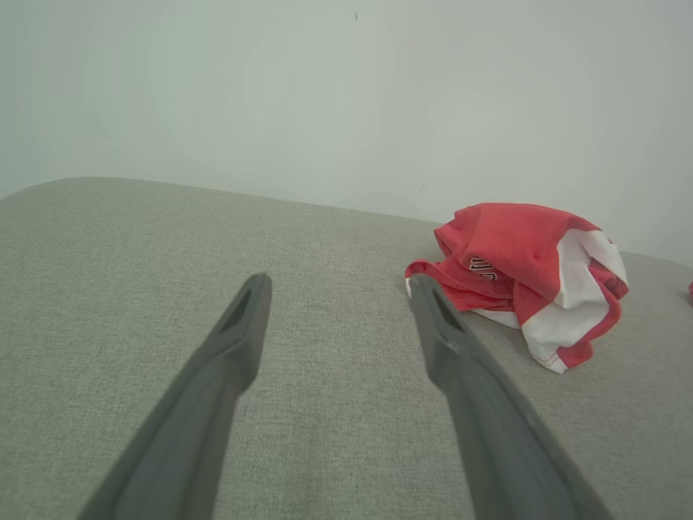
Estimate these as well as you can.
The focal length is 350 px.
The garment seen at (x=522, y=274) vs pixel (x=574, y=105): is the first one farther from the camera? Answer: No
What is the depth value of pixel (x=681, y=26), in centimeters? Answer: Somewhere near 58.2 centimeters.
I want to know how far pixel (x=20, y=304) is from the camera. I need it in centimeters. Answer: Roughly 22.3 centimeters.
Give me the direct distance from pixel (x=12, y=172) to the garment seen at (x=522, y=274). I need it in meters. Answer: About 0.827 meters, straight-line.
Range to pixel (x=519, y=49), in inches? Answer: Approximately 22.9 inches.
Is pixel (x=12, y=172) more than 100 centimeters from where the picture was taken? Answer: No
